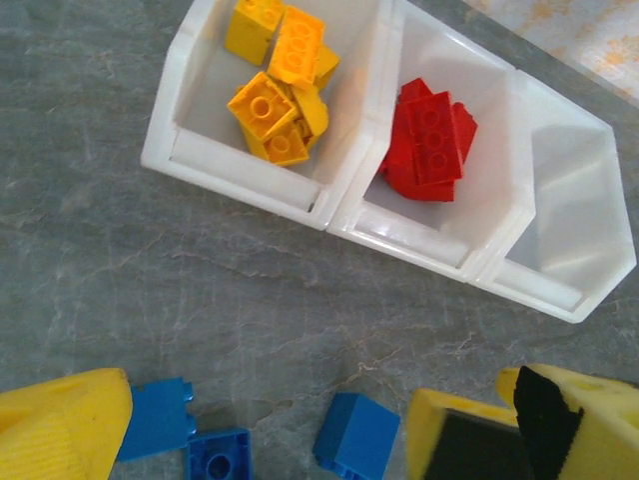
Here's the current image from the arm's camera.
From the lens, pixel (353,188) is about 25 centimetres away.
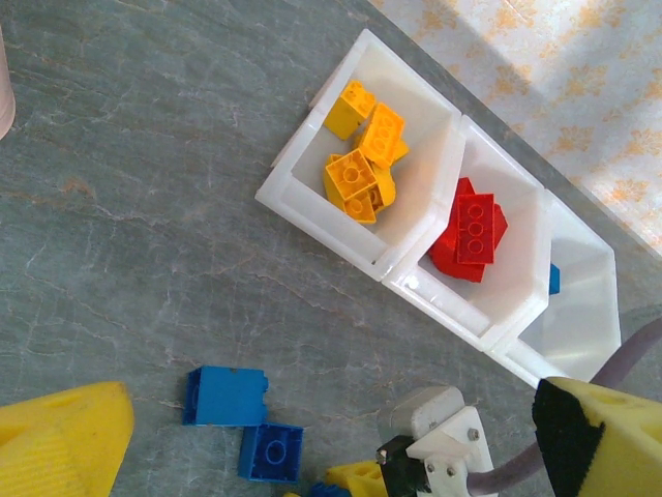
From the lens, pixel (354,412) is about 30 centimetres away.
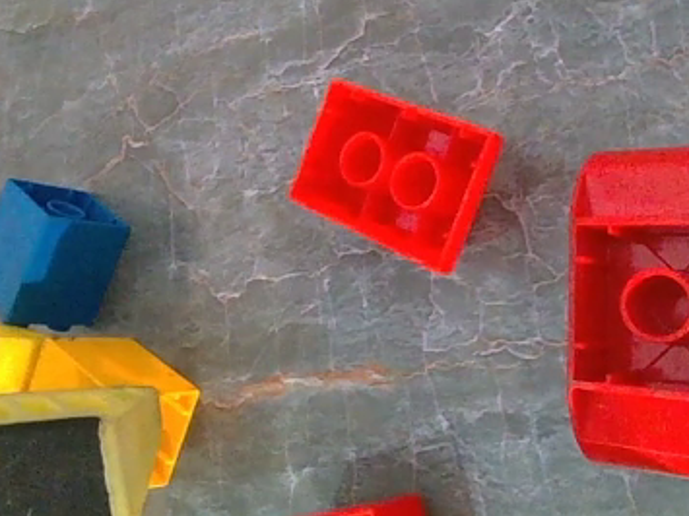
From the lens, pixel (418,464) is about 19 centimetres away.
